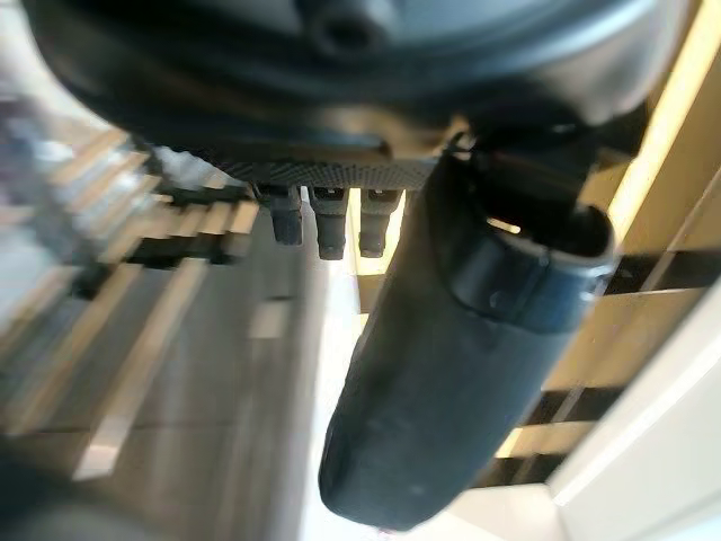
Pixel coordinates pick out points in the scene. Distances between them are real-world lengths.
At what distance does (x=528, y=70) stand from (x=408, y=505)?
81mm

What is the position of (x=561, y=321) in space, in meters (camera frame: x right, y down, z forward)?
(0.028, 0.006, 0.051)

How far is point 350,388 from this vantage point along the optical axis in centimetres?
7.2

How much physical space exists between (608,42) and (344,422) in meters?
0.074

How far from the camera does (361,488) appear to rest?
73 millimetres

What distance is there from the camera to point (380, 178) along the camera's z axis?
72 mm

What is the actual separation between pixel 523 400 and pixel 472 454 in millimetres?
15

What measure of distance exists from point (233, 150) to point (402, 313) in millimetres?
43

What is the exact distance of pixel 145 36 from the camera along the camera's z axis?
4.4 cm

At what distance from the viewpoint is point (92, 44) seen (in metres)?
0.044

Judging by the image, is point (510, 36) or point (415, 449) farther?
point (415, 449)

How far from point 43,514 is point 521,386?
113 mm

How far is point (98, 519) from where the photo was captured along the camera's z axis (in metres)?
0.098

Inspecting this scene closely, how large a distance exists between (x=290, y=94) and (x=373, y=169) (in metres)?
0.020

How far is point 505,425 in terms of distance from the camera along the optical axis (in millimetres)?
61

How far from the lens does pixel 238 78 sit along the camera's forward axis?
0.165 ft

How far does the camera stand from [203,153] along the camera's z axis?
6.6 centimetres

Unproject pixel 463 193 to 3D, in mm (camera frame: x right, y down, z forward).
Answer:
(13, -13, 50)

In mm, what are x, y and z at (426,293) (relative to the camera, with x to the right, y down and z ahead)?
(8, 2, 50)
